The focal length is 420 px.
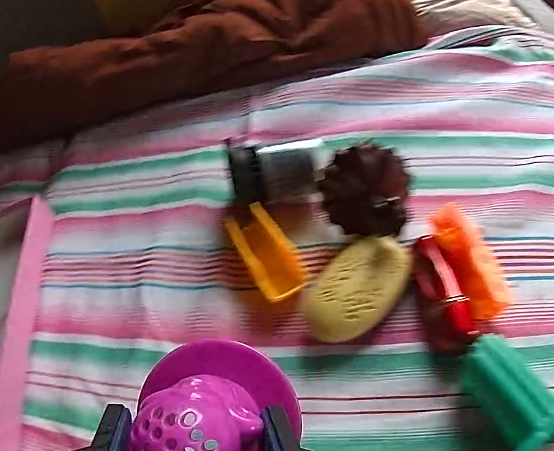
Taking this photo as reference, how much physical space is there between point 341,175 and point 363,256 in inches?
1.92

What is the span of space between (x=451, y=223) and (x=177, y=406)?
0.187 meters

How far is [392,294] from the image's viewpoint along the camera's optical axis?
0.225 meters

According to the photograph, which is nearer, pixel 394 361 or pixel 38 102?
pixel 394 361

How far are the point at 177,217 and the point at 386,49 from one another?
28.1cm

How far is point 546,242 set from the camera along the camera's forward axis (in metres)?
0.247

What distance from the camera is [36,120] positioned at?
396mm

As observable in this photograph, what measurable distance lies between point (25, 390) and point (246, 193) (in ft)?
0.656

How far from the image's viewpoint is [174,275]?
0.275 m

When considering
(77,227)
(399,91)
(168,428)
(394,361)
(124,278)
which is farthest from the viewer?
(399,91)

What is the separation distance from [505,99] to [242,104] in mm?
248

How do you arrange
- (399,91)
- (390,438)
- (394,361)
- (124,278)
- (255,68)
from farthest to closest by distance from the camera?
(255,68)
(399,91)
(124,278)
(394,361)
(390,438)

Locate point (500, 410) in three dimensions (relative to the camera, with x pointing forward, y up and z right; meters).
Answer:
(0.168, -0.080, 0.112)

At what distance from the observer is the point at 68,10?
2.633 ft

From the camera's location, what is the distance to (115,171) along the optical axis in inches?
14.36

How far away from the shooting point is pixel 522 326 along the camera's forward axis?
8.45 inches

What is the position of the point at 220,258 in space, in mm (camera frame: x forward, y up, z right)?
(281, -22, -38)

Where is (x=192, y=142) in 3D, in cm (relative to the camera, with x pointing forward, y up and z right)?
(36.9, 7.6, -7.3)

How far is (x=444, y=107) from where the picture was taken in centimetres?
34.0

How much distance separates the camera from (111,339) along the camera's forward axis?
0.250 metres

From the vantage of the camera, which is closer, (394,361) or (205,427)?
(205,427)

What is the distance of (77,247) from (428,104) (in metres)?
0.321

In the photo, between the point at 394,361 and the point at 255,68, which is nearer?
the point at 394,361
